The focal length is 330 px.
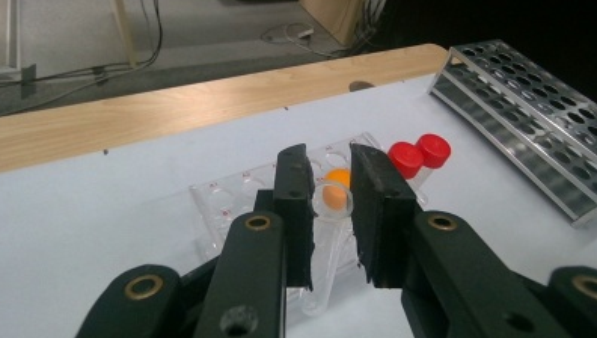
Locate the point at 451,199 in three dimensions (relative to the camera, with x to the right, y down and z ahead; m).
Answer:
(0.163, 0.033, 0.350)

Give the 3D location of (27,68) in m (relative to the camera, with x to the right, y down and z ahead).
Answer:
(-1.144, -0.424, 1.359)

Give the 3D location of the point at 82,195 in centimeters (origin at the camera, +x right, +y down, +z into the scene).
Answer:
(-18.5, 2.3, 27.6)

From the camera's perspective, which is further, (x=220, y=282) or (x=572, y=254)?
(x=572, y=254)

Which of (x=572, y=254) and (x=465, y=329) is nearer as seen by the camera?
(x=465, y=329)

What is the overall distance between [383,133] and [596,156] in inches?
8.13

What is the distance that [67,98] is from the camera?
1.28 m

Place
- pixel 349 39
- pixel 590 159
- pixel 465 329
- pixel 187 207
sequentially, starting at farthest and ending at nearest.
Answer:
1. pixel 349 39
2. pixel 590 159
3. pixel 187 207
4. pixel 465 329

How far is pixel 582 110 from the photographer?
1.218 feet

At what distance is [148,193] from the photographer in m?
0.29

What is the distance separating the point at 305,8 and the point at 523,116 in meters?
2.11

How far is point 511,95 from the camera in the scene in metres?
0.38

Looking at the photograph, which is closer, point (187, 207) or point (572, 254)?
point (187, 207)

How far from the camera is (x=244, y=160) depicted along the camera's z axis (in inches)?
13.17

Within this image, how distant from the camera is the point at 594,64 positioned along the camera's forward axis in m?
0.87

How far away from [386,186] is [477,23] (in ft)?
4.33

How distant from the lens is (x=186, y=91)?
41.8 centimetres

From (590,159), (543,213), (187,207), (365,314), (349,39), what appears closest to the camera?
(365,314)

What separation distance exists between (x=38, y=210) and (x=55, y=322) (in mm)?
96

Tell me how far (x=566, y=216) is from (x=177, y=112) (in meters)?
0.46

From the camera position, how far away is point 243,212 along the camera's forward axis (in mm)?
213

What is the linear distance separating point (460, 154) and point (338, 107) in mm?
160

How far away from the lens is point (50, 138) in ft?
1.09
